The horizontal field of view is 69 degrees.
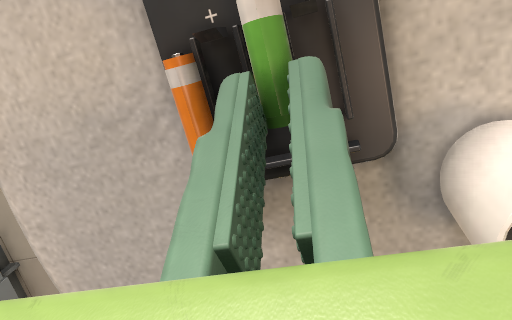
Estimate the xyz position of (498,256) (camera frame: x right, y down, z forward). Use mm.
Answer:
(28, 11, 43)

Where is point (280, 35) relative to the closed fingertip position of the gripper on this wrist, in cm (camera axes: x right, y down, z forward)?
(0.0, -0.7, -1.7)

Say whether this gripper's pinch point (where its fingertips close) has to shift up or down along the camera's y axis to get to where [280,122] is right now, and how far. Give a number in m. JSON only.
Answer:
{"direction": "down", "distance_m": 0.021}

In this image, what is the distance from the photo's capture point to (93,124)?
20.9 cm

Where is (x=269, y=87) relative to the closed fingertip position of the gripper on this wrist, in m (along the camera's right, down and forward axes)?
(-0.003, 0.009, -0.014)

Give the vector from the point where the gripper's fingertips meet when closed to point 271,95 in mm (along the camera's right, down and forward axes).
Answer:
(-3, 12, -13)

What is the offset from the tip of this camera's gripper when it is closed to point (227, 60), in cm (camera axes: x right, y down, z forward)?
(-2.1, -1.1, 2.8)

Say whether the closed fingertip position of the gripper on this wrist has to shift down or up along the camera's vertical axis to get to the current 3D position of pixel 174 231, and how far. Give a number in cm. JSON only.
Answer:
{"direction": "down", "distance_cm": 4.9}

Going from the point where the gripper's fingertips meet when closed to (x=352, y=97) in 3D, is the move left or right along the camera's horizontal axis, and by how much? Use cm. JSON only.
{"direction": "right", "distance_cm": 3.5}

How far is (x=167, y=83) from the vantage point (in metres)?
0.194

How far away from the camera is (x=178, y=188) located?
0.703 ft

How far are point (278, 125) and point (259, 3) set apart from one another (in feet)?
0.133

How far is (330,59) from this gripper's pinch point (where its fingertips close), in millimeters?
34

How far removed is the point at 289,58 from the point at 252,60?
13 millimetres

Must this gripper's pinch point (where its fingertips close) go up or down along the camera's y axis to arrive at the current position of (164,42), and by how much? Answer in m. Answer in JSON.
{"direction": "up", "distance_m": 0.020}

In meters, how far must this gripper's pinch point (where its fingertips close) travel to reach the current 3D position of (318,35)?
0.033

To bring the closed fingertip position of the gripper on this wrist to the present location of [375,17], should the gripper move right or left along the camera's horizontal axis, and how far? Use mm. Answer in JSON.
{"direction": "right", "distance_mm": 42}

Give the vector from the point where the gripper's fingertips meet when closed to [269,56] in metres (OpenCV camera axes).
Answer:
(-0.003, 0.000, -0.017)

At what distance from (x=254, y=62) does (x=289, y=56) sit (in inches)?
0.48

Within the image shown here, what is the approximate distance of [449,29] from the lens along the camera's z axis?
0.547 feet
